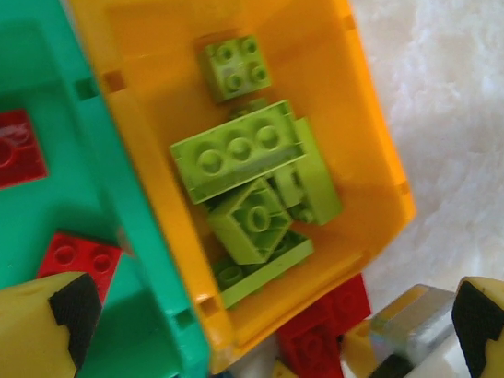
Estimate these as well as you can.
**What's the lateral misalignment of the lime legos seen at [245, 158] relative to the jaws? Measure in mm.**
It comes to 15 mm left.

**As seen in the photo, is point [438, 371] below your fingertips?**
Yes.

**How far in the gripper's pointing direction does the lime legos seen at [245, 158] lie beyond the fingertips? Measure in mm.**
Around 97 mm forward.

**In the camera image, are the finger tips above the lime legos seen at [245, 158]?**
No.

